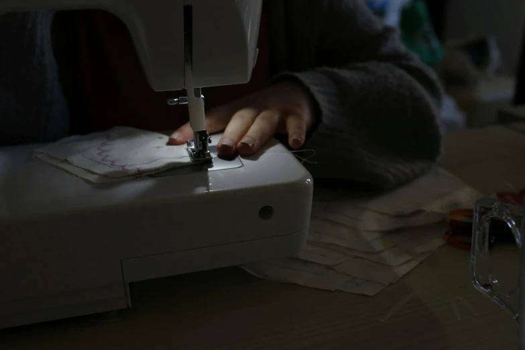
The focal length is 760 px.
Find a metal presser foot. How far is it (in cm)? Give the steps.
Position in the image: (200, 147)
Edge pixels: (198, 161), (201, 130)
Span in pixels = √((201 - 198)² + (161 - 130)²) = 31 px
True span ≈ 3.2 cm
Distance from the camera = focal length · true span / span in pixels = 760 · 3.2 / 31 = 78.5 cm
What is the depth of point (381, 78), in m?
0.964
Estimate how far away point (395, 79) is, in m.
0.970
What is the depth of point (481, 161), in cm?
105.1
